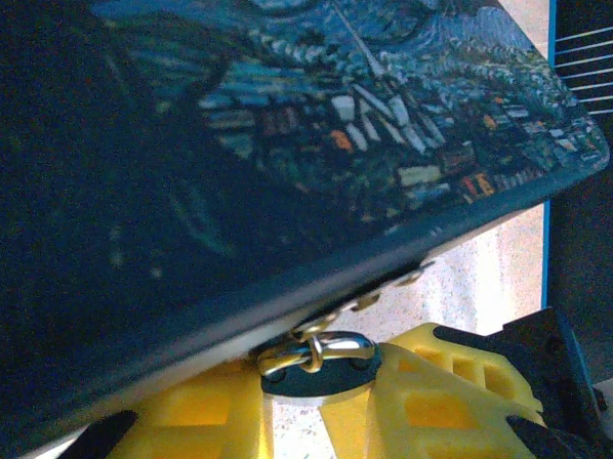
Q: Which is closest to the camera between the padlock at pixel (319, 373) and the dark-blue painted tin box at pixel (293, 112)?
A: the dark-blue painted tin box
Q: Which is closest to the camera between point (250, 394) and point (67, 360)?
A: point (67, 360)
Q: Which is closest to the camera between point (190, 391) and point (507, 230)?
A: point (190, 391)
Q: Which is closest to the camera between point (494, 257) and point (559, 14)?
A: point (494, 257)
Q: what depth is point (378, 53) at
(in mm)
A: around 71 millimetres
